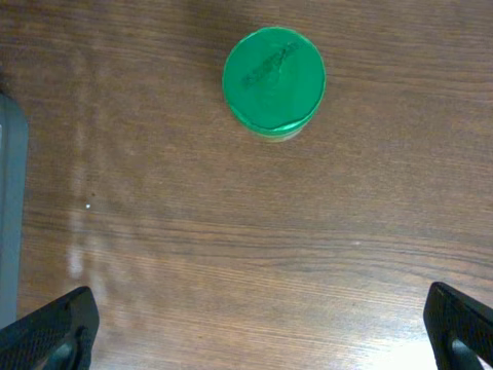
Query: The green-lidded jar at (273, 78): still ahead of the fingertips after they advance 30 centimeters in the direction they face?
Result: Nope.
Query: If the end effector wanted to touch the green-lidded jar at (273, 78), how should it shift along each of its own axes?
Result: Right 0.7 centimeters; up 4.0 centimeters; forward 14.8 centimeters.
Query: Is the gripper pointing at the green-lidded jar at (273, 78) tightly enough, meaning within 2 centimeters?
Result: Nope.
